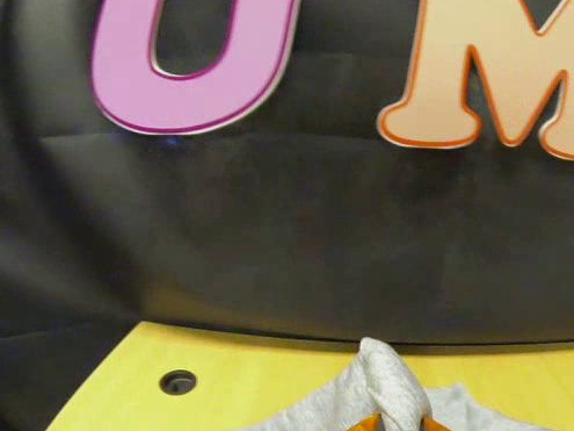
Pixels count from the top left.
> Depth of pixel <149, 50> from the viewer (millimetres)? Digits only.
382
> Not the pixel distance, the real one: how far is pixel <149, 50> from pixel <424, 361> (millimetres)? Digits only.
573
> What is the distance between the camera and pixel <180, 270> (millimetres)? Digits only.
492
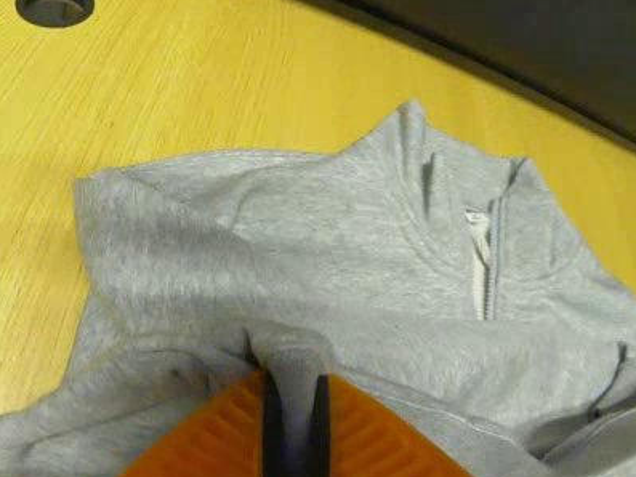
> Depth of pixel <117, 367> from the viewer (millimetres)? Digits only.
170
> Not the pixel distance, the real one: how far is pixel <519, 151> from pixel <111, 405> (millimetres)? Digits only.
370
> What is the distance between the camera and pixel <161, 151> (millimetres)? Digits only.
255
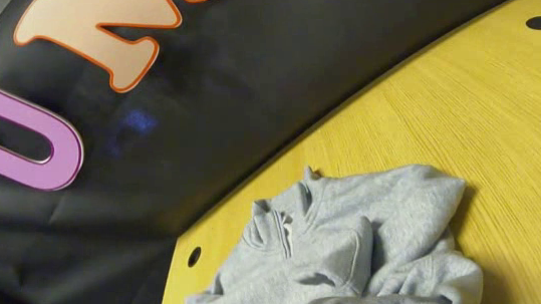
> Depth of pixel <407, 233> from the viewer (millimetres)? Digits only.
263
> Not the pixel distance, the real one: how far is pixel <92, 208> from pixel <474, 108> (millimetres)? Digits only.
745
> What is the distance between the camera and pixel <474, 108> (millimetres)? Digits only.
368
